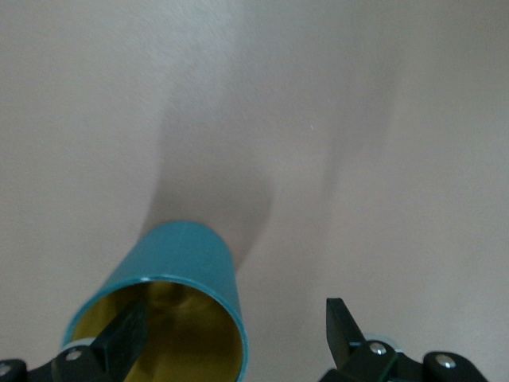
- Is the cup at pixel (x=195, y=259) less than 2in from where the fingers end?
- Yes
